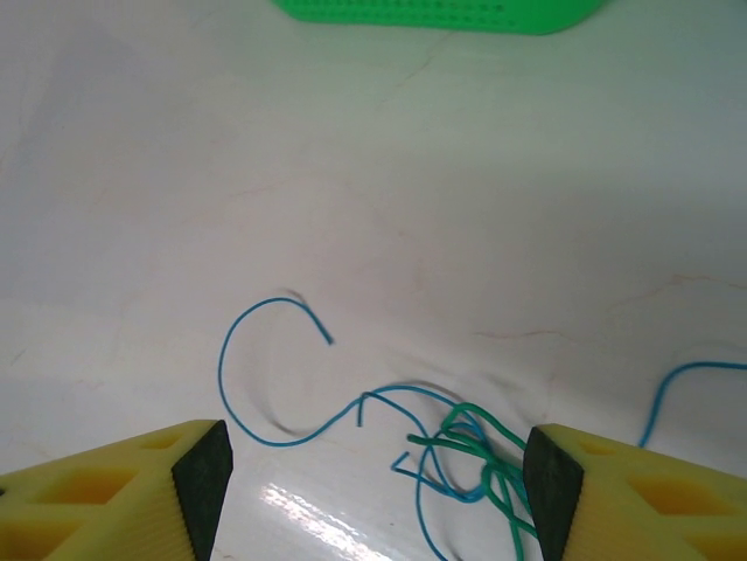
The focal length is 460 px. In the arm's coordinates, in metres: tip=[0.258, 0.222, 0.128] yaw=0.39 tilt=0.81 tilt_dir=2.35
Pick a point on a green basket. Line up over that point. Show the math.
Green basket: pixel (528, 16)
Going straight down, the gripper lands at: (472, 425)
Error right in the image ~ 0.038 m
Error up in the image ~ 0.178 m
Image right, in the arm's axes = (cos(yaw), sin(yaw)) = (cos(0.39), sin(0.39)) = (0.925, 0.380)
Image up, in the arm's axes = (-sin(yaw), cos(yaw)) = (-0.380, 0.925)
Move = error right * image right + error up * image up = 0.038 * (0.925, 0.380) + 0.178 * (-0.380, 0.925) = (-0.032, 0.179) m
New position = tip + move = (0.258, 0.222) + (-0.032, 0.179) = (0.226, 0.401) m
Length of the move = sqrt((-0.032)**2 + 0.179**2) = 0.182 m
Lined up already (within 0.02 m)? 0.182 >= 0.02, so no
